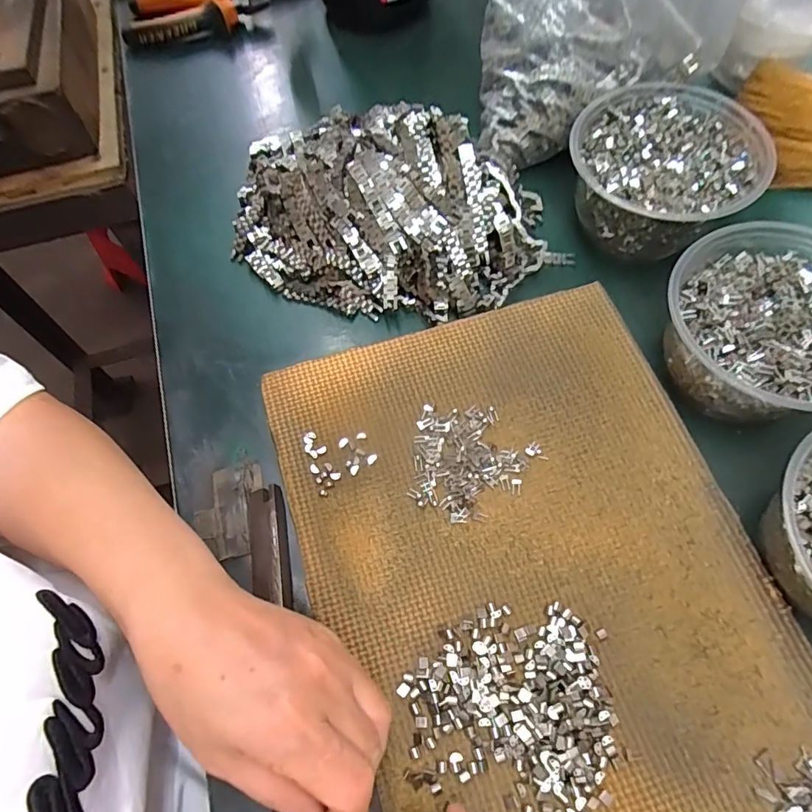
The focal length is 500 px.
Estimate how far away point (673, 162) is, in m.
0.35
